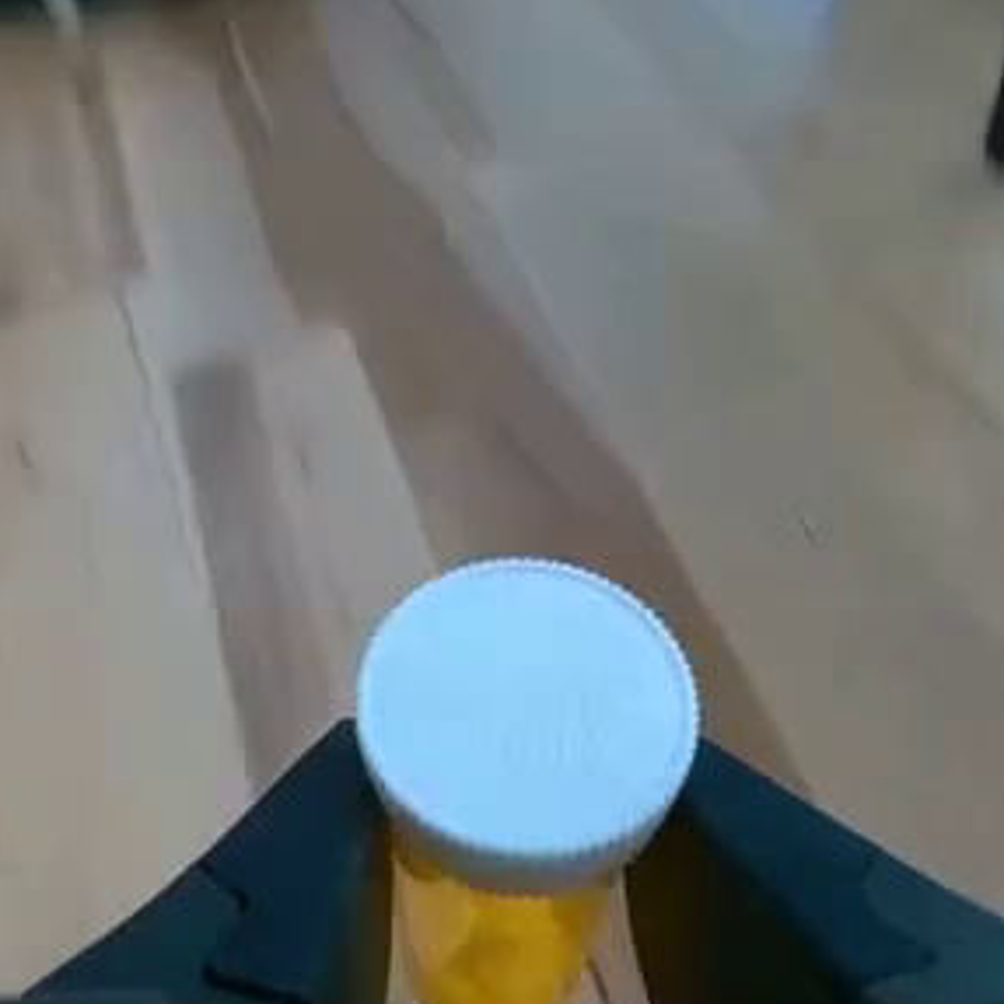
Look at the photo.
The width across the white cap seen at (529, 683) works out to 0.025 m.
